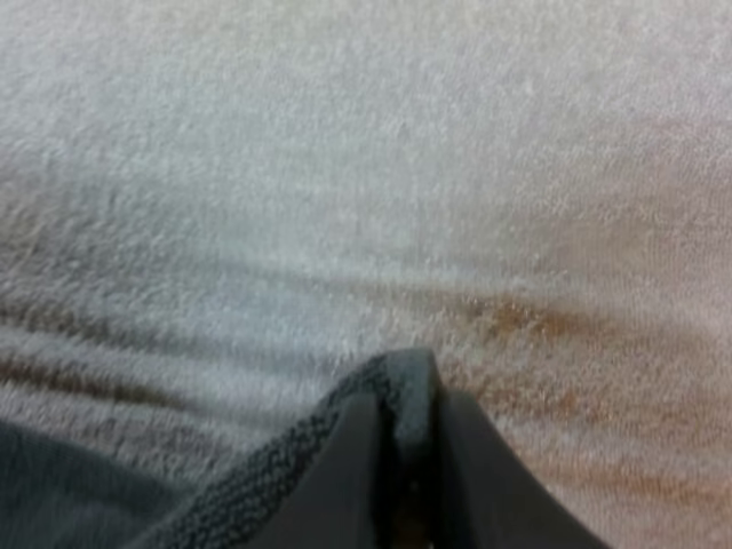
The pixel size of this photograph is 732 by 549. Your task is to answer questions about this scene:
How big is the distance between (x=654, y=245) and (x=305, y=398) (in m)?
0.180

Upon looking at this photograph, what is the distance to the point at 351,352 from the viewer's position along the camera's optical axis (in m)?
0.337

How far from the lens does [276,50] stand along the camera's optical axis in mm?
360

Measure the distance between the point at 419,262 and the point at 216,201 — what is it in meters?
0.107

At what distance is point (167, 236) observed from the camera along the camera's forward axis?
35.4 cm

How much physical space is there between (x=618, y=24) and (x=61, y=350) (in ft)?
1.049

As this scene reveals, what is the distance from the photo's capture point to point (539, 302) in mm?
330

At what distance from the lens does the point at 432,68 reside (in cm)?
35.0

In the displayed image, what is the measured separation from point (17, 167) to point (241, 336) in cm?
15.1

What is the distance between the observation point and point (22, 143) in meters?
0.369

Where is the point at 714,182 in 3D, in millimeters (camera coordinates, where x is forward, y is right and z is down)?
(329, 159, -48)

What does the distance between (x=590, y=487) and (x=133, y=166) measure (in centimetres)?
27.3

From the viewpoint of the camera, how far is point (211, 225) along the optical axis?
13.86 inches

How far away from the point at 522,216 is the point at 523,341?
0.060 metres

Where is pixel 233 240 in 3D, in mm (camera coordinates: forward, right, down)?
(350, -70, -22)

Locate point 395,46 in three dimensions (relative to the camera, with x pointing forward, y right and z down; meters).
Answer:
(0.354, 0.011, -0.121)

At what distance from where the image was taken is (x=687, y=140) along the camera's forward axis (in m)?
0.333

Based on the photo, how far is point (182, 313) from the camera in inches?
13.72
